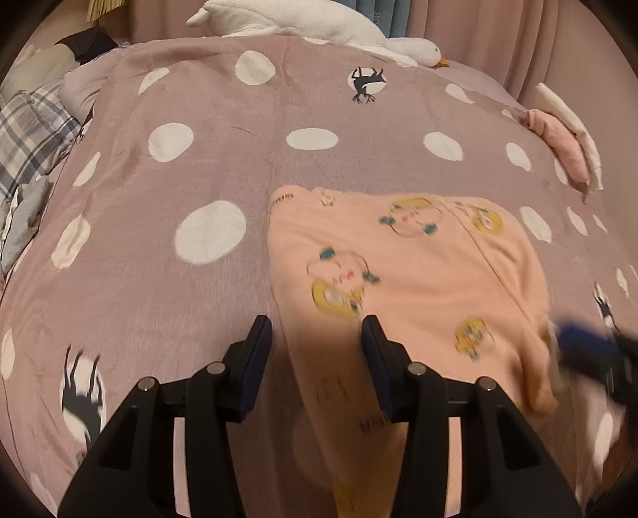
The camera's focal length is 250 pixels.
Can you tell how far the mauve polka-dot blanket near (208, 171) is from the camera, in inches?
9.5 inches, roughly.
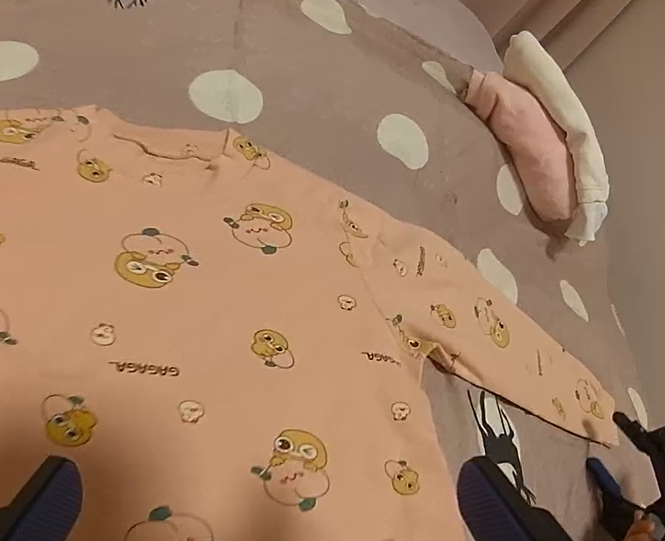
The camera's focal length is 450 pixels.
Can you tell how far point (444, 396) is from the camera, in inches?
11.8 inches, roughly.
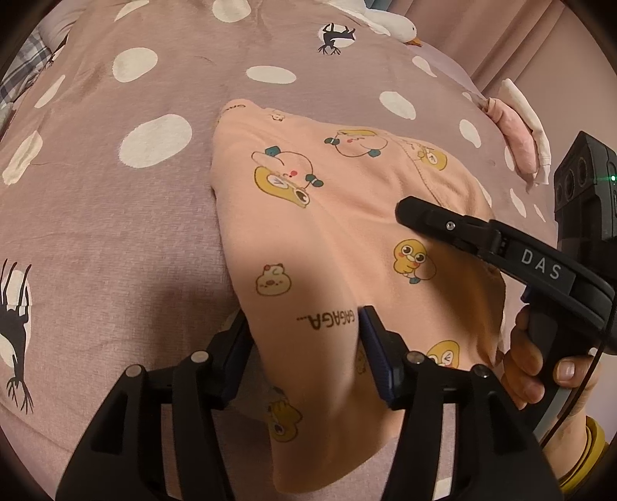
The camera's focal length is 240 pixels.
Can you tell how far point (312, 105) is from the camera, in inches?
9.1 inches, roughly.
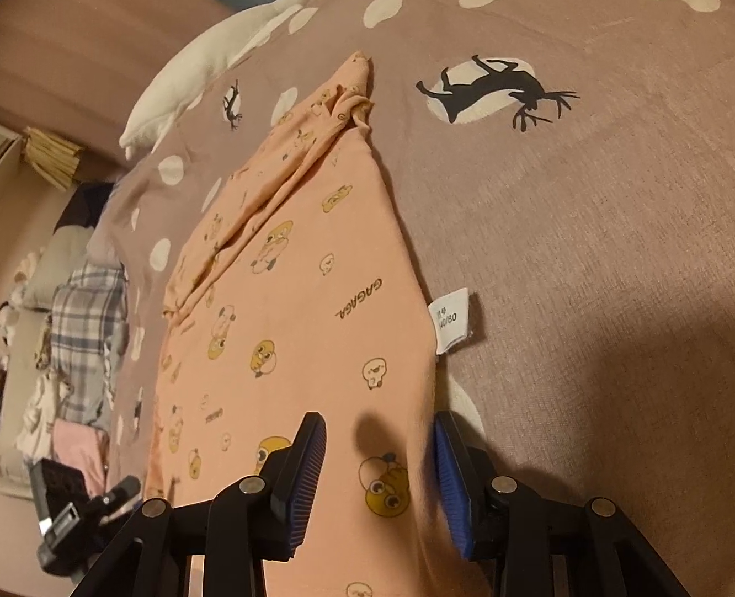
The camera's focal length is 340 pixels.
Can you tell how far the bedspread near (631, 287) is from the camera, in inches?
3.1 inches, roughly.
